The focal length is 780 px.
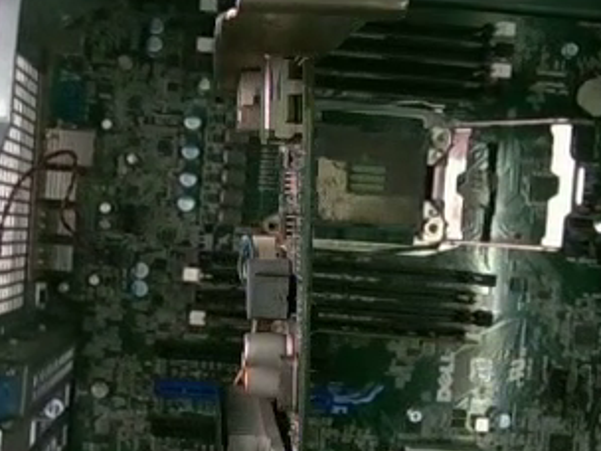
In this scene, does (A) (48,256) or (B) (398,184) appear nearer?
(A) (48,256)

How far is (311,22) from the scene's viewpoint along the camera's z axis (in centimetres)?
12.1

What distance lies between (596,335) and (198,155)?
22.7cm

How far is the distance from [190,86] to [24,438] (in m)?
0.196

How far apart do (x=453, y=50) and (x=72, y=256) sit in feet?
0.719

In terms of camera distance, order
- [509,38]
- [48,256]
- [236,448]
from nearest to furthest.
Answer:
[236,448] < [48,256] < [509,38]

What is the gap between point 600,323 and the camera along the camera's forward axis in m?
0.421

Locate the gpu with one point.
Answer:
(263, 374)

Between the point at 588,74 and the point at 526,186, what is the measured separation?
0.217 ft

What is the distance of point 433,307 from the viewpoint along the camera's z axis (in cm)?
41.0

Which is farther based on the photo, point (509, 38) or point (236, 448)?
point (509, 38)

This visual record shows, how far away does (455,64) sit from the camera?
1.345 ft

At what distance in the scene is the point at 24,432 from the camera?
29.2 centimetres

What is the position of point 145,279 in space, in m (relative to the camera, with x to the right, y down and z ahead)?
(-0.080, 0.028, 0.396)

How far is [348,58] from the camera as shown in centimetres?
40.7

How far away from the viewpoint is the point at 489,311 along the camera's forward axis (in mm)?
412

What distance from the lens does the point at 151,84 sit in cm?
39.9

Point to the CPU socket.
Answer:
(382, 186)

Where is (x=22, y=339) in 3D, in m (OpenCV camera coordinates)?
(-0.119, 0.049, 0.321)
